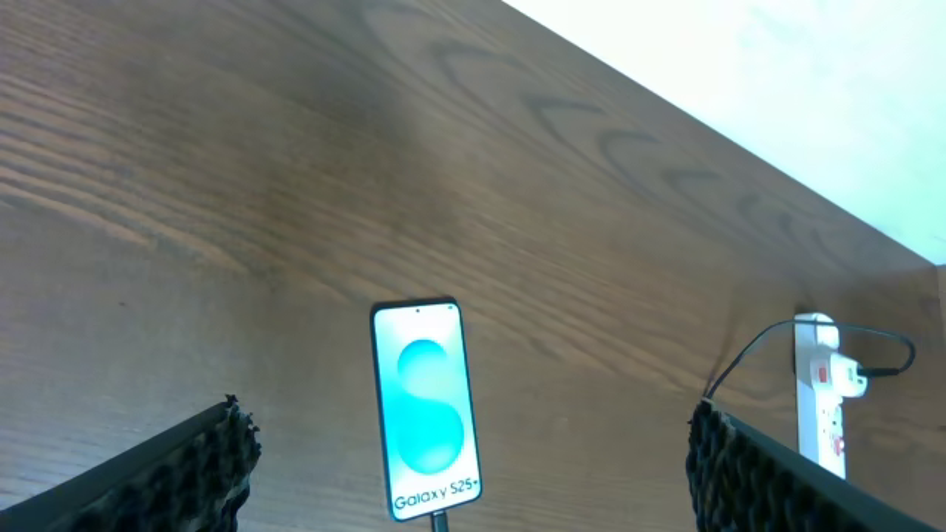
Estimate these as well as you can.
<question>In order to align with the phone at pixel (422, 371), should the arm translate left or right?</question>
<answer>left</answer>
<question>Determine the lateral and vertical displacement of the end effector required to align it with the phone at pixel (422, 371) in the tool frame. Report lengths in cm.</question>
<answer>left: 4.3 cm; down: 16.6 cm</answer>
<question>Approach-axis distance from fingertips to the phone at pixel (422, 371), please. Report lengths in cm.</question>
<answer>about 22.9 cm</answer>
